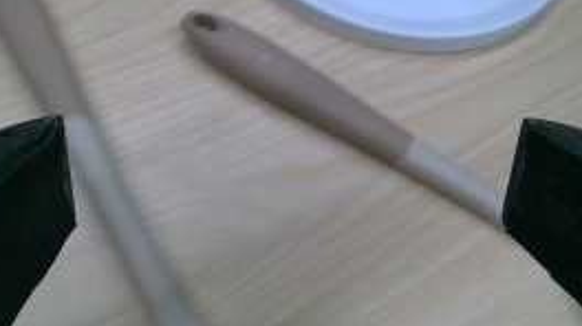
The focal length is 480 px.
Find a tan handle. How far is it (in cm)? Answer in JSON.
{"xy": [243, 53], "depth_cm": 21.8}
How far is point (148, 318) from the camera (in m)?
0.179
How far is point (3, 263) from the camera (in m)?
0.073
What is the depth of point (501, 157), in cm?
22.1
